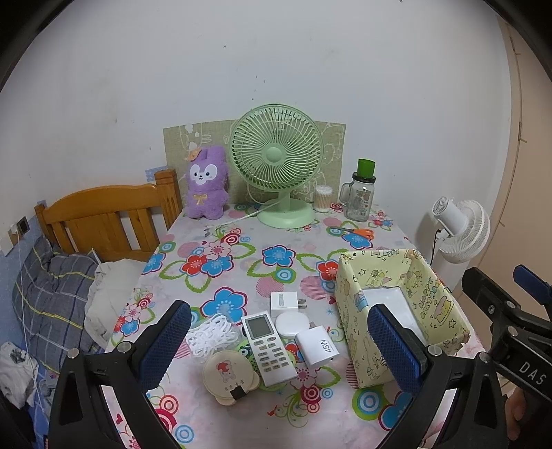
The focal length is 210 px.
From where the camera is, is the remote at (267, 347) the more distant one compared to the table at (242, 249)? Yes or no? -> No
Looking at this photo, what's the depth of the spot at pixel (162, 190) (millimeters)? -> Roughly 615 millimeters
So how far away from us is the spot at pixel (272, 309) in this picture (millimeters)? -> Roughly 329 millimeters
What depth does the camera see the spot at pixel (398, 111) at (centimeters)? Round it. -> Roughly 55 centimeters
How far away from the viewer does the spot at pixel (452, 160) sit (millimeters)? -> Roughly 641 millimeters
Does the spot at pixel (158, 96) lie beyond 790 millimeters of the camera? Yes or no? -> No
